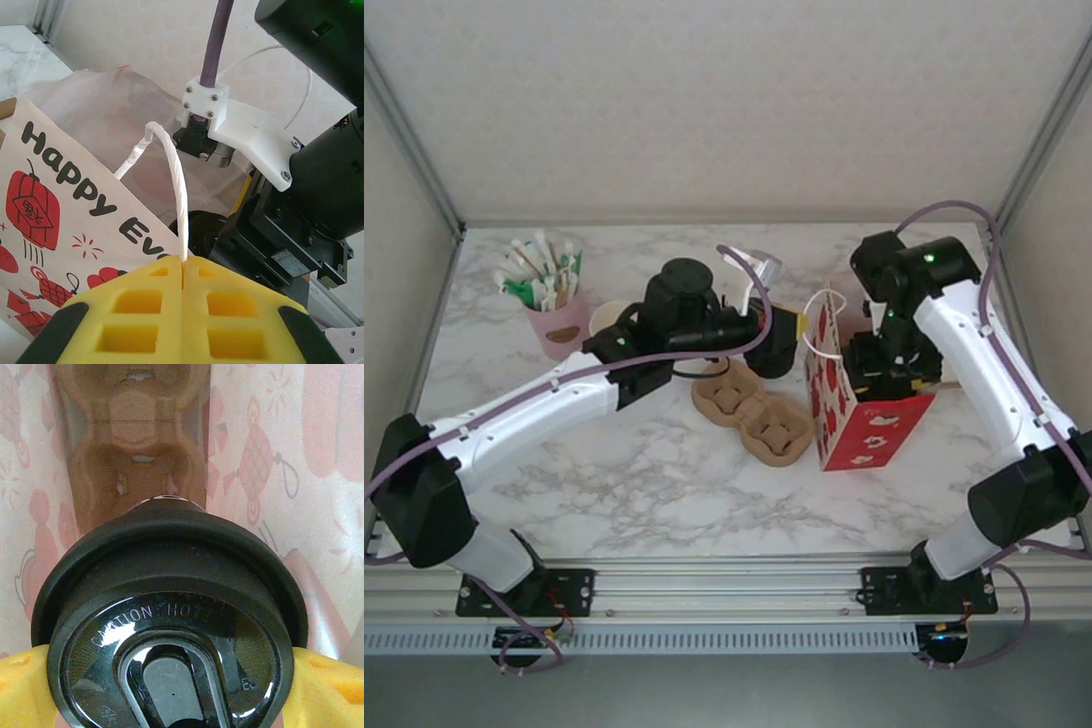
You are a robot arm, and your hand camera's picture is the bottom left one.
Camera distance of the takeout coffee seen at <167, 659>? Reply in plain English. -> I'd say 7.3 cm.
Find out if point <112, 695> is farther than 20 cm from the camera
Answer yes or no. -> no
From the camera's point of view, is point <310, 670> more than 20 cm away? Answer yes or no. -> no
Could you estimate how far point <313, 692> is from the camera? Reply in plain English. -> Looks like 7.1 cm.
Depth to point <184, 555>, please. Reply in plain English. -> The camera is 7.7 cm from point <184, 555>.
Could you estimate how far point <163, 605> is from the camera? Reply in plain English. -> Roughly 7.3 cm.
